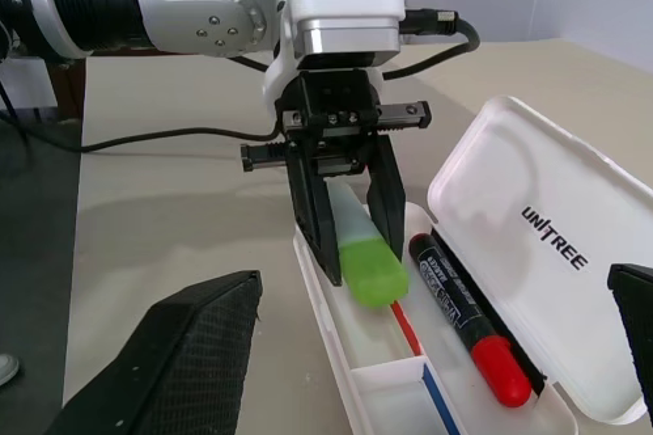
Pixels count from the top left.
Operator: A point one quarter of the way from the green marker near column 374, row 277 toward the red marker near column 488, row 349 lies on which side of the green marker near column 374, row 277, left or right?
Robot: right
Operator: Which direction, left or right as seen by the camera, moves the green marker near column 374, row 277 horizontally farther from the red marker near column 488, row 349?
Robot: left
